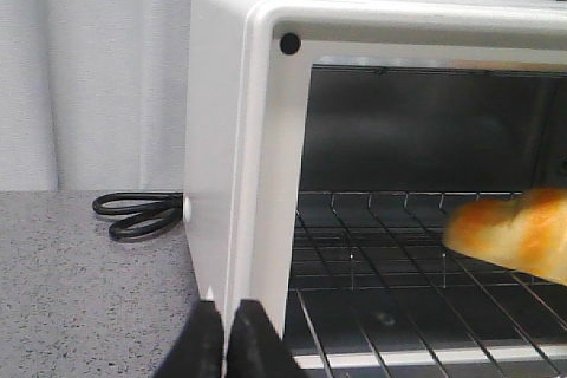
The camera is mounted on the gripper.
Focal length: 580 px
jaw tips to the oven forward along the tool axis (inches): 15
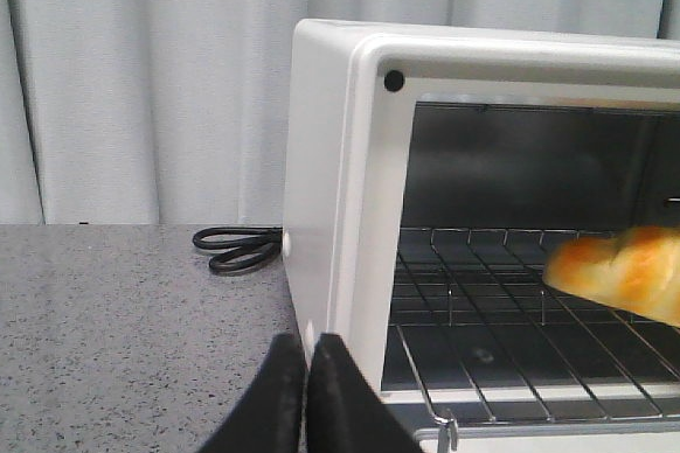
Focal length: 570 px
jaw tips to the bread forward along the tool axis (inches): 6
